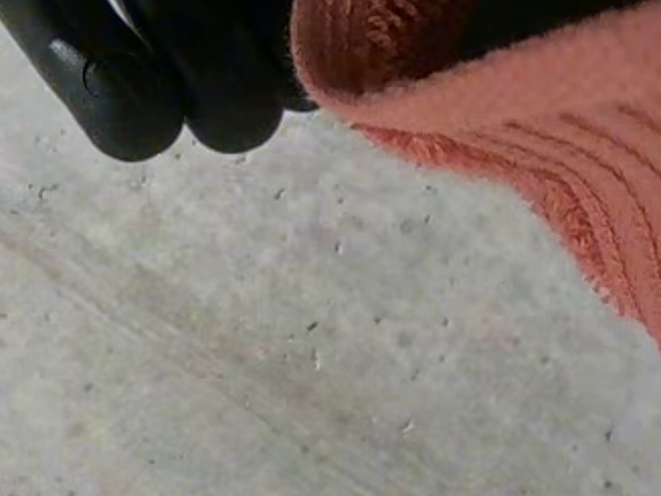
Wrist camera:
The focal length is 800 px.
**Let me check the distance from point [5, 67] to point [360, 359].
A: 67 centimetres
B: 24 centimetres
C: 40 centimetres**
C: 40 centimetres

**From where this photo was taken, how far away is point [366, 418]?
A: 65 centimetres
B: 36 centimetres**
A: 65 centimetres

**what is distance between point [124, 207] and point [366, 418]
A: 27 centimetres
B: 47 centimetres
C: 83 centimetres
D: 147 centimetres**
A: 27 centimetres

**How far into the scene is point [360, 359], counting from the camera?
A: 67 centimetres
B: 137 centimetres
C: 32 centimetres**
A: 67 centimetres

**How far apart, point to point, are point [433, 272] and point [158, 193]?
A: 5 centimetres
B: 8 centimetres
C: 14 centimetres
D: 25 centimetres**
D: 25 centimetres

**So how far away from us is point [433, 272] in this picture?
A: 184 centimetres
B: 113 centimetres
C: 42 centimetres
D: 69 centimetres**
D: 69 centimetres

